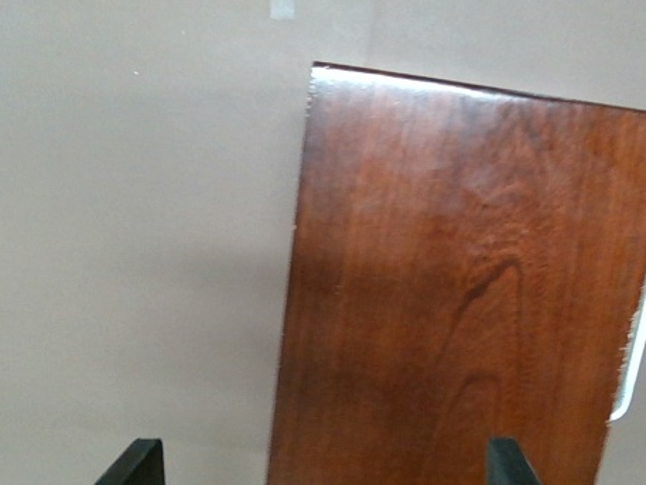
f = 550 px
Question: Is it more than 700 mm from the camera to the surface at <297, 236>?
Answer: no

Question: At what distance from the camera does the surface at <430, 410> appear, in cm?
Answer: 40.5 cm

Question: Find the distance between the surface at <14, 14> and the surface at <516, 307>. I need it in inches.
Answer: 22.1 in

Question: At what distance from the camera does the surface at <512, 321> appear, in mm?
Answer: 389 mm

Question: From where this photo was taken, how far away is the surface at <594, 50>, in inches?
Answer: 21.5 in

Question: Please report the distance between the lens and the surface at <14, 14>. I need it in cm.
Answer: 57.5 cm

